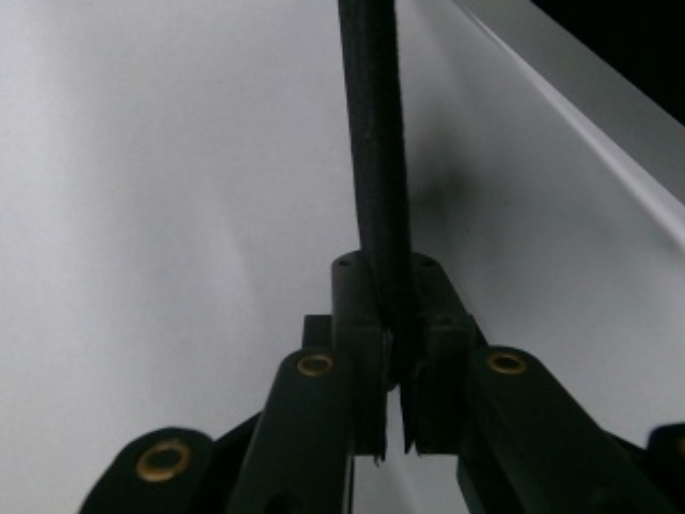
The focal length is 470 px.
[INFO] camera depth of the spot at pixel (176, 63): 6 inches
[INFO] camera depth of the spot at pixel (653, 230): 5 inches
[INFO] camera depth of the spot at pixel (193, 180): 5 inches
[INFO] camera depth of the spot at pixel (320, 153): 5 inches
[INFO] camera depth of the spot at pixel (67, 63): 6 inches
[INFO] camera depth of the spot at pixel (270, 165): 5 inches
